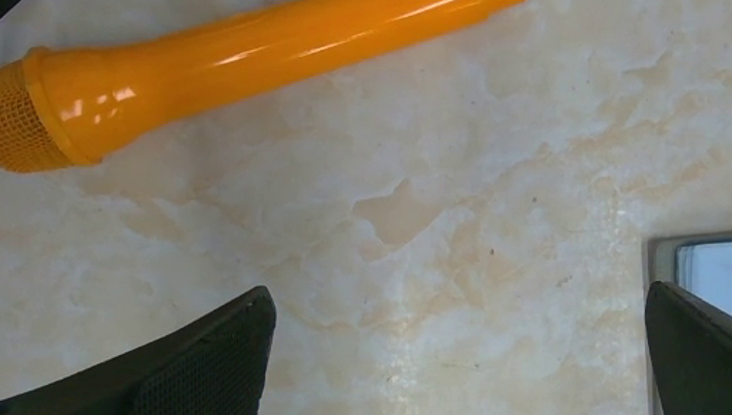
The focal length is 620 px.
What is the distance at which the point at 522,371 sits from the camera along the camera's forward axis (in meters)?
0.308

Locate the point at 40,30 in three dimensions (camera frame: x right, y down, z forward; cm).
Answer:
(-14.2, -7.8, 29.7)

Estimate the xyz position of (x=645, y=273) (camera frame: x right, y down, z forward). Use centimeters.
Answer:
(14.6, 3.4, 30.4)

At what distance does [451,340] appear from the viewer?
0.306 metres

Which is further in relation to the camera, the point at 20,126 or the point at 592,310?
the point at 592,310

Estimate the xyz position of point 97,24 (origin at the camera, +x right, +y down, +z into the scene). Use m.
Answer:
(-0.118, -0.081, 0.297)

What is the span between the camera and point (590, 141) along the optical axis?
0.299m

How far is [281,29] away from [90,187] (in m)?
0.117

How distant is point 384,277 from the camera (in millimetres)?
304

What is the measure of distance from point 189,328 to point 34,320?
0.732 feet

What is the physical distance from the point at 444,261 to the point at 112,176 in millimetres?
158

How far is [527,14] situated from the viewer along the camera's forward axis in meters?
0.295

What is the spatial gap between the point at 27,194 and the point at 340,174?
0.455ft

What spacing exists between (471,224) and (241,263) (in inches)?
4.39

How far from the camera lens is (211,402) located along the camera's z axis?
0.372ft

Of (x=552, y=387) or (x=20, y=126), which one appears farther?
(x=552, y=387)

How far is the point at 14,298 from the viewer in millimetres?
305

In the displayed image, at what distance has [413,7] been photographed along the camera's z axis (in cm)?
26.6

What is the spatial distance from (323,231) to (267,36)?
0.305ft

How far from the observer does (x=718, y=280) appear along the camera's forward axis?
0.291 m

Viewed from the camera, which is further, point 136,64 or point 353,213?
point 353,213
